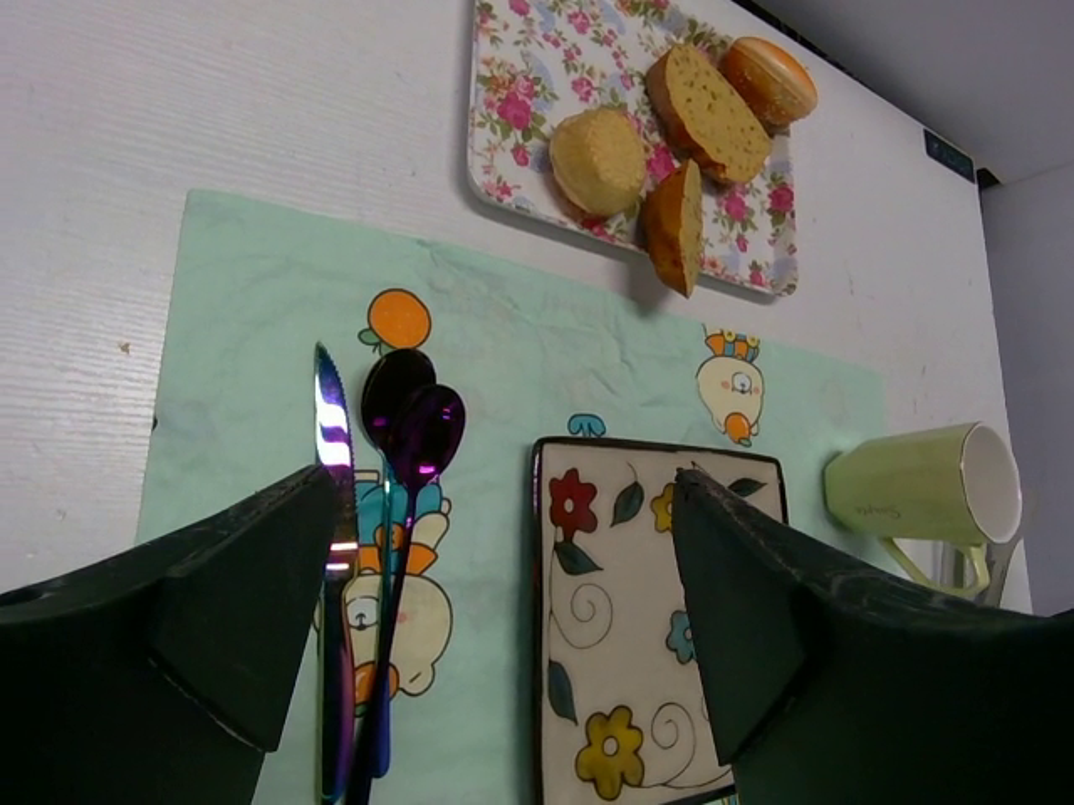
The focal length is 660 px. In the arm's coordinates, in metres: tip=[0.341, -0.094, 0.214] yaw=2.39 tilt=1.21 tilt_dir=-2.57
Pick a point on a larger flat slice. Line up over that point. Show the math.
Larger flat slice: pixel (705, 109)
Going straight down, the gripper lands at: (286, 529)
Gap right in the image ≈ 0.257 m
Gap up in the image ≈ 0.313 m
Image right, in the arm's axes = (cos(yaw), sin(yaw)) = (cos(2.39), sin(2.39)) = (-0.731, 0.683)
Image up, in the arm's axes = (-sin(yaw), cos(yaw)) = (-0.683, -0.731)
Move = gap right · image right + gap up · image up = 0.257 · (-0.731, 0.683) + 0.313 · (-0.683, -0.731) = (-0.402, -0.053) m
Goal = tip + move = (0.341, -0.094) + (-0.402, -0.053) = (-0.061, -0.147) m
Distance to move = √((-0.402)² + (-0.053)²) = 0.405 m
Lined up before moving (within 0.02 m)? 0.405 ≥ 0.02, so no
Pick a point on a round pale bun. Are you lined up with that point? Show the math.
Round pale bun: pixel (599, 160)
Going straight down, the gripper lands at: (286, 529)
Gap right in the image ≈ 0.149 m
Gap up in the image ≈ 0.224 m
Image right, in the arm's axes = (cos(yaw), sin(yaw)) = (cos(2.39), sin(2.39)) = (-0.731, 0.683)
Image up, in the arm's axes = (-sin(yaw), cos(yaw)) = (-0.683, -0.731)
Move = gap right · image right + gap up · image up = 0.149 · (-0.731, 0.683) + 0.224 · (-0.683, -0.731) = (-0.262, -0.062) m
Goal = tip + move = (0.341, -0.094) + (-0.262, -0.062) = (0.079, -0.156) m
Distance to move = √((-0.262)² + (-0.062)²) = 0.269 m
Lined up (within 0.02 m)? 0.269 ≥ 0.02, so no
